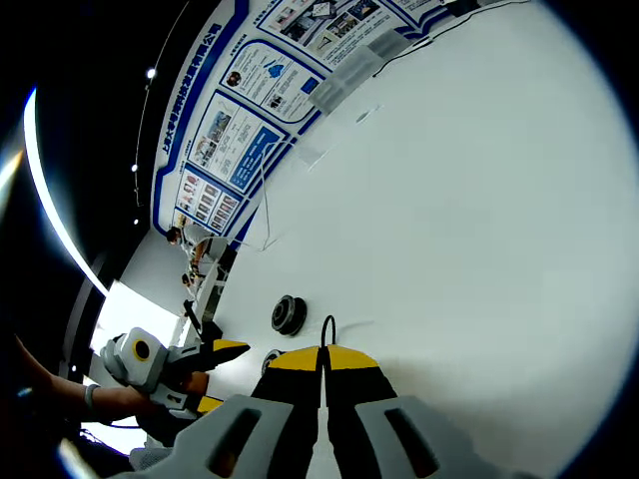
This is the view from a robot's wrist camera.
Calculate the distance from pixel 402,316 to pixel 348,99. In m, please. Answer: roughly 0.95m
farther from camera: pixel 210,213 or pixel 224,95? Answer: pixel 210,213
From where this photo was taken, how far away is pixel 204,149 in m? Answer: roughly 2.22m
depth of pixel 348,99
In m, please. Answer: roughly 0.76m
